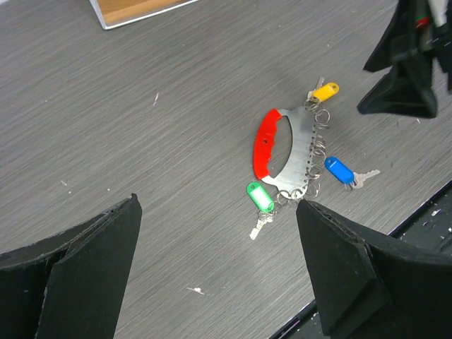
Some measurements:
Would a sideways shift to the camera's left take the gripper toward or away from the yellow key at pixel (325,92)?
away from
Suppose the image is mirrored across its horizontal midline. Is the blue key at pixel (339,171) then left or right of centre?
right
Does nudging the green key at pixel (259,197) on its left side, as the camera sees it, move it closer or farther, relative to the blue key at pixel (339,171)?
closer
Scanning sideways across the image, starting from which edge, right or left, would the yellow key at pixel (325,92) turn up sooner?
right
